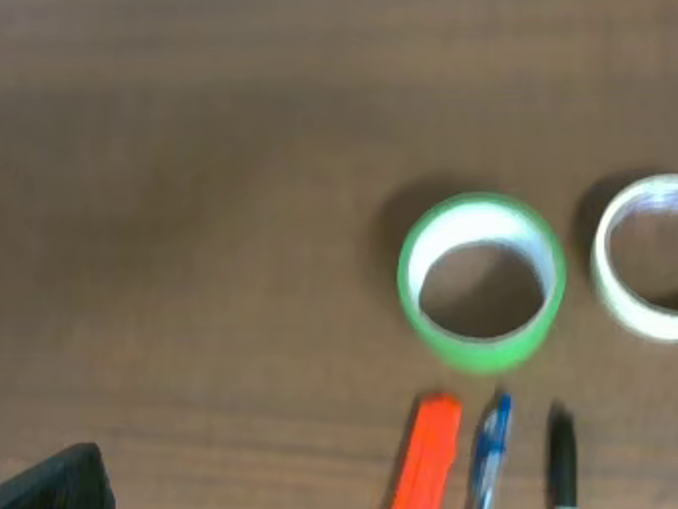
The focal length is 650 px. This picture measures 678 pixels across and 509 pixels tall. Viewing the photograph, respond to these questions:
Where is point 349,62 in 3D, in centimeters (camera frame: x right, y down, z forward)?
(0.9, -13.9, 46.9)

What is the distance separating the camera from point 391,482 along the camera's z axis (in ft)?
1.196

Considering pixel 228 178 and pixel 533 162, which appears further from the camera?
pixel 228 178

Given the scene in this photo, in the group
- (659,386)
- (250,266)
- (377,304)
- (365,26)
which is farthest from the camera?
(365,26)

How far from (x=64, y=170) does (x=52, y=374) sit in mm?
145

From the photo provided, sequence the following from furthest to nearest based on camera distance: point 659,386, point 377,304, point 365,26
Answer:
1. point 365,26
2. point 377,304
3. point 659,386

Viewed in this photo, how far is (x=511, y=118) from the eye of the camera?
1.398ft

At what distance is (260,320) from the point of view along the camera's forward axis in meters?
0.415

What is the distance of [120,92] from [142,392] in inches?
8.85

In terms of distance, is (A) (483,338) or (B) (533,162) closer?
(A) (483,338)

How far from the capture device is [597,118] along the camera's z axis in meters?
0.413

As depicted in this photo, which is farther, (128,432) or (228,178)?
(228,178)

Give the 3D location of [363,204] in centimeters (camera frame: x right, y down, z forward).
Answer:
(1.8, -3.3, 42.7)

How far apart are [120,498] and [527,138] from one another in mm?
333

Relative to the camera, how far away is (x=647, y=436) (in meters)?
0.341

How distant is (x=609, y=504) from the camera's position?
33.5 cm

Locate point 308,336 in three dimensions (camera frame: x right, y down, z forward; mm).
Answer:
(-17, 50, 405)

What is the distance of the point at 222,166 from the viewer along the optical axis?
460 millimetres

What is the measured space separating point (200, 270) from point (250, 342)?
0.061 m

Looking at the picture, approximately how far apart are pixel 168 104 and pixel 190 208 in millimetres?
88

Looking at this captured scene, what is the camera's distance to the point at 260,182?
44.9 cm

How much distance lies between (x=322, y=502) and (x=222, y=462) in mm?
64

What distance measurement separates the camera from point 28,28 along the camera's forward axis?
0.542 m
